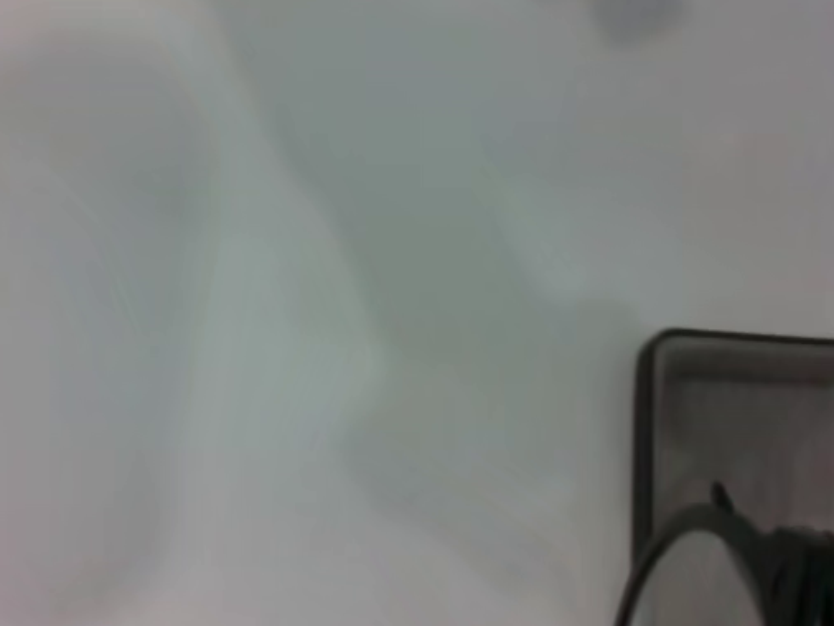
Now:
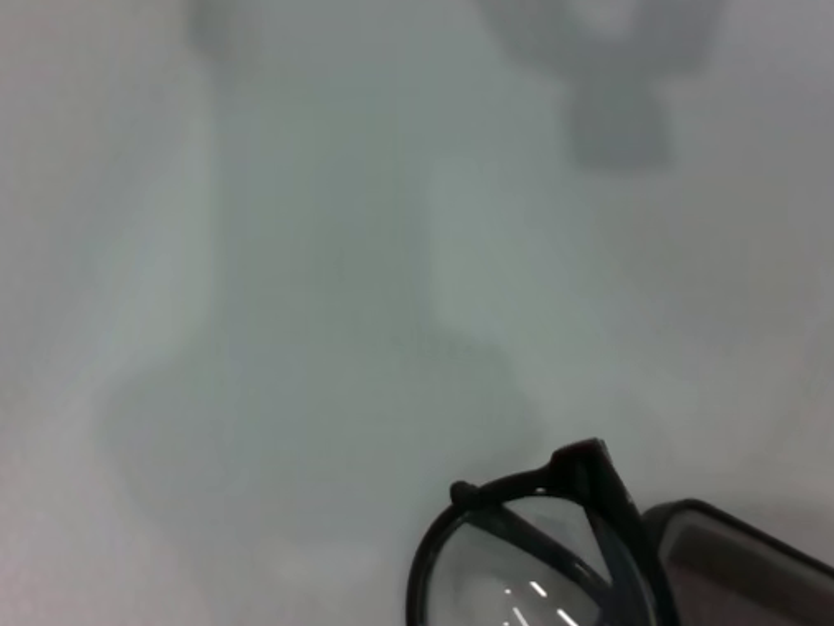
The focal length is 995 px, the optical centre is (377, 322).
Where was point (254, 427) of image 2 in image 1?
[335, 389]
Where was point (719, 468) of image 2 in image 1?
[695, 280]
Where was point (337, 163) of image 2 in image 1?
[318, 176]
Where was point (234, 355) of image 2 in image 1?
[301, 344]
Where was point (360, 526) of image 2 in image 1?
[437, 428]
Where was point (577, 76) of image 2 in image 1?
[473, 27]
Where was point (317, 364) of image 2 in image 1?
[361, 327]
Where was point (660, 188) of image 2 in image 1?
[571, 85]
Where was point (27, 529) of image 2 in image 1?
[211, 516]
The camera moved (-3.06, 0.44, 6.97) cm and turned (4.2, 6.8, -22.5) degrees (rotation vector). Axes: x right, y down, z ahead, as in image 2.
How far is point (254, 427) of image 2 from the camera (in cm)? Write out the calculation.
Match in image 1: (335, 389)
Lens distortion: small
Without the rotation = (335, 389) rotated by (-4.2, -6.8, 22.5) degrees = (180, 417)
Parallax in x = 180 - 254 = -74 px
Pixels from centre = 180 - 377 = -197 px
Depth = (focal length * move right - pixels from centre * move ahead) / parallax = (995 * (-3.06) - (-197) * 6.97) / (-74) = (-3044.7 - (-1373.09)) / (-74) = -1671.61 / (-74) = 22.6 cm
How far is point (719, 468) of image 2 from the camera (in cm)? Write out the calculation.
Match in image 1: (695, 280)
Lens distortion: small
Without the rotation = (695, 280) rotated by (-4.2, -6.8, 22.5) degrees = (551, 451)
Parallax in x = 551 - 719 = -168 px
Pixels from centre = 551 - 377 = 174 px
Depth = (focal length * move right - pixels from centre * move ahead) / parallax = (995 * (-3.06) - 174 * 6.97) / (-168) = (-3044.7 - 1212.78) / (-168) = -4257.48 / (-168) = 25.3 cm
